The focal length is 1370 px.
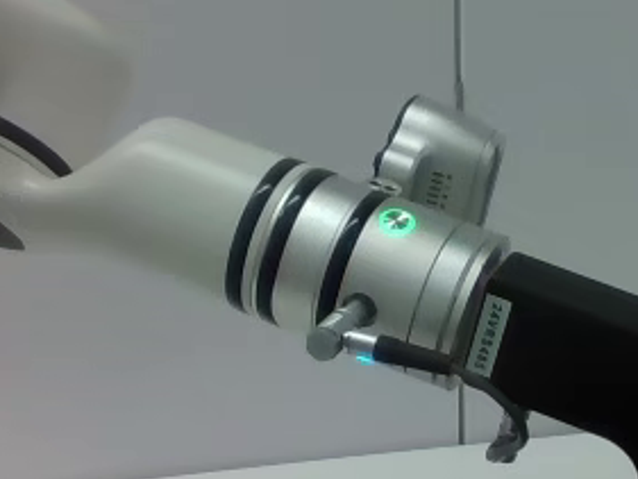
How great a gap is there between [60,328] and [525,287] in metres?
0.39

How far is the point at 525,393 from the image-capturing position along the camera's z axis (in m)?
0.49

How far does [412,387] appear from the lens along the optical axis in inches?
34.07

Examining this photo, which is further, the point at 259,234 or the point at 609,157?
the point at 609,157

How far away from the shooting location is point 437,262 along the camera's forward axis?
49.1 centimetres

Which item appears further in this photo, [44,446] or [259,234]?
[44,446]

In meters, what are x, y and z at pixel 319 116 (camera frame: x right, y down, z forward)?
(0.000, -0.073, 0.827)

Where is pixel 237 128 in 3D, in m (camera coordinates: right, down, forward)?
(-0.047, -0.065, 0.815)

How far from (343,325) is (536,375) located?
0.233 ft

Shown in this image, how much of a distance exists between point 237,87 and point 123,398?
0.19 metres

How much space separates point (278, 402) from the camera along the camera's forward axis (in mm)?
842

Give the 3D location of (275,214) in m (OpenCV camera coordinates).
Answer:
(-0.015, -0.009, 0.502)

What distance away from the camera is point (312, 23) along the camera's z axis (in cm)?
81.7

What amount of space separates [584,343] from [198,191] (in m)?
0.15

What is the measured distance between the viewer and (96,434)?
81.4 cm

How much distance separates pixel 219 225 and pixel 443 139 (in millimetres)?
106

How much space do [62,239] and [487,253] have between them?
0.16 m

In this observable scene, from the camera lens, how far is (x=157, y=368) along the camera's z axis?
32.24 inches

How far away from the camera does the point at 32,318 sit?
31.33 inches

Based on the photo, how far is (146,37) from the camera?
0.79 metres

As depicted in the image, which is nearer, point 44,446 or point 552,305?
point 552,305
